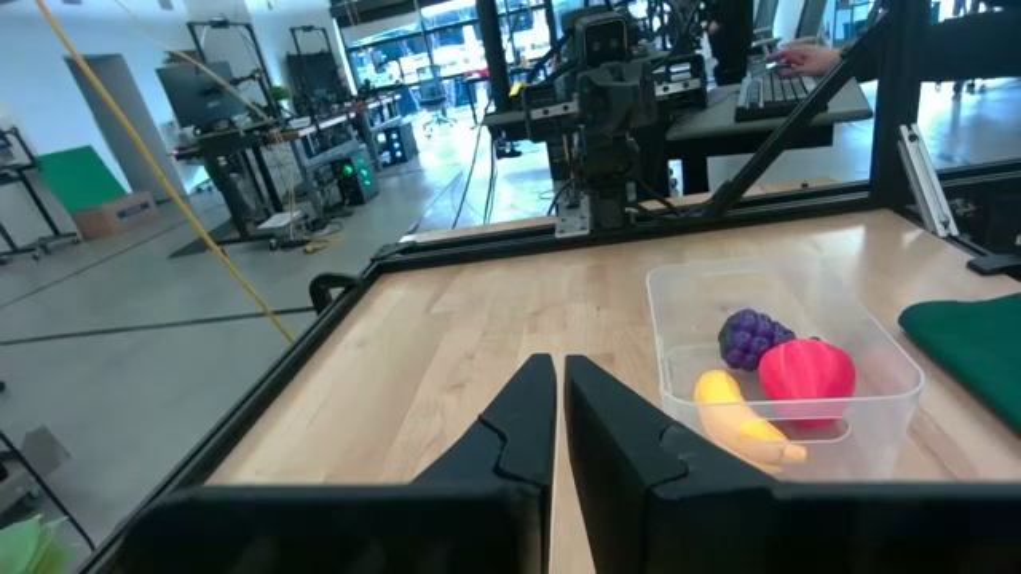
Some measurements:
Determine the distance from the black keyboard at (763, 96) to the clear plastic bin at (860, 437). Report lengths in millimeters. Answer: The estimated distance from the clear plastic bin at (860, 437) to the black keyboard at (763, 96) is 924 millimeters.
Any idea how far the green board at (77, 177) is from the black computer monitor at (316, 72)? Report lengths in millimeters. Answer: The actual distance between the green board at (77, 177) and the black computer monitor at (316, 72) is close to 2821 millimeters.
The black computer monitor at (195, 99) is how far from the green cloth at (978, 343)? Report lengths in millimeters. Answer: A straight line from the green cloth at (978, 343) to the black computer monitor at (195, 99) would be 4751 millimeters long.
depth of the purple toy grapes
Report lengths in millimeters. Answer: The camera sees the purple toy grapes at a depth of 390 millimeters.
